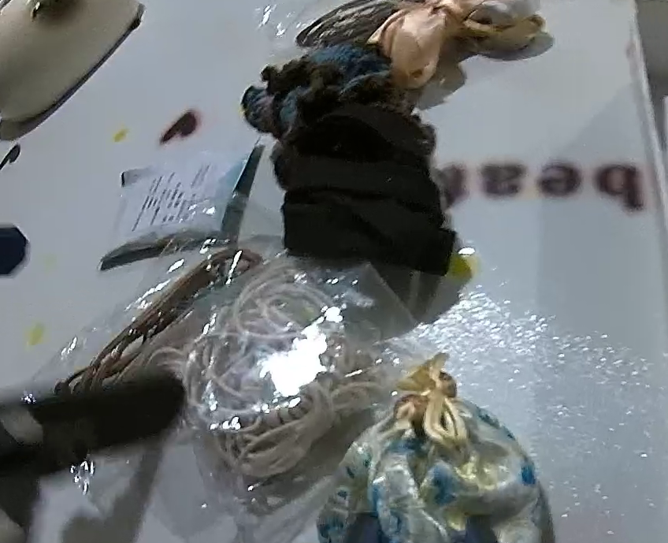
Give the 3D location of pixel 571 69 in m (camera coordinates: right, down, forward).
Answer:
(0.124, -0.116, 0.291)

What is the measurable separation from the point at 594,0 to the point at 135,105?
0.332 meters

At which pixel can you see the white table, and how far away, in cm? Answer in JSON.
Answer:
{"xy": [573, 341], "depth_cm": 21.2}

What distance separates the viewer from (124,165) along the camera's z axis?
1.271 feet

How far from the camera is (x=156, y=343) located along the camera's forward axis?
0.843 ft

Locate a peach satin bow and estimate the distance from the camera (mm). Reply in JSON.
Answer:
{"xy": [447, 22], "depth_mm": 304}

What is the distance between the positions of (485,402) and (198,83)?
1.029 ft

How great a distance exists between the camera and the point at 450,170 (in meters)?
0.278

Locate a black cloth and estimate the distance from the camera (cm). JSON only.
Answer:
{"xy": [368, 191], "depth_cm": 23.1}

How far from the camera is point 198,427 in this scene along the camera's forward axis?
22.0 cm

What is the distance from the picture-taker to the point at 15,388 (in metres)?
0.319

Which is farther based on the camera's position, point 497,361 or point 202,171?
point 202,171

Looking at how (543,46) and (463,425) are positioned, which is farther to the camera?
(543,46)

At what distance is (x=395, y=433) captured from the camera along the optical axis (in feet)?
0.494

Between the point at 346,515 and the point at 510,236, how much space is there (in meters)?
0.147

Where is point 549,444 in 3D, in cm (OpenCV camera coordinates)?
(7.7, 6.1, 19.4)

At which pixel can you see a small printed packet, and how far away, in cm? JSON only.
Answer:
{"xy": [179, 191], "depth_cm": 32.9}

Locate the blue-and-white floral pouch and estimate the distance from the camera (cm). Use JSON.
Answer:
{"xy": [443, 483], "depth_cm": 13.5}

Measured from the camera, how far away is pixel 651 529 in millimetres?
164

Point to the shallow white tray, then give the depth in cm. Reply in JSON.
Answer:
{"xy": [667, 215], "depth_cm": 21.3}

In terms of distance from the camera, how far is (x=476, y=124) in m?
0.290

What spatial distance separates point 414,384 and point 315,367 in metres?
0.060

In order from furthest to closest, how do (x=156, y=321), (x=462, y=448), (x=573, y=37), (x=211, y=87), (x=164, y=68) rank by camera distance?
(x=164, y=68)
(x=211, y=87)
(x=573, y=37)
(x=156, y=321)
(x=462, y=448)
